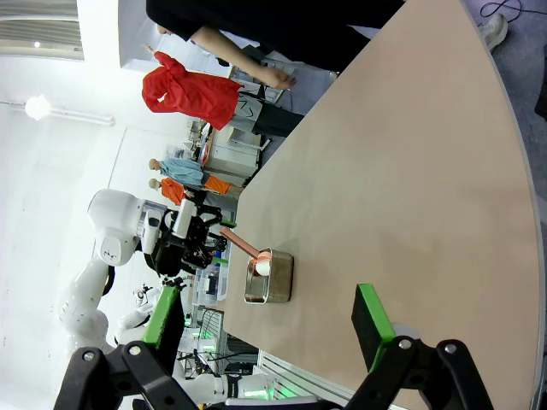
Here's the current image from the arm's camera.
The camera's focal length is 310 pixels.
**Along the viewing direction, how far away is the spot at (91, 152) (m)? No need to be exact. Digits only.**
4.8

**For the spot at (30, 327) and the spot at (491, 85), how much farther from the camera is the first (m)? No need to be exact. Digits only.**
3.6

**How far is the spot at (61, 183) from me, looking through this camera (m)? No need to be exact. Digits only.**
4.5

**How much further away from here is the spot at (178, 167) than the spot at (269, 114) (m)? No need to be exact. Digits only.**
1.8

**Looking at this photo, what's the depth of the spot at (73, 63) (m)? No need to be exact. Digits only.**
3.7

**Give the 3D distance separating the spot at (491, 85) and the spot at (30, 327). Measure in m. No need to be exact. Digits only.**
6.2

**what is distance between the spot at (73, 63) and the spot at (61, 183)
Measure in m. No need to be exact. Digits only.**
2.1

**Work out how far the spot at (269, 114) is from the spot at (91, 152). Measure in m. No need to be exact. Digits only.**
3.9

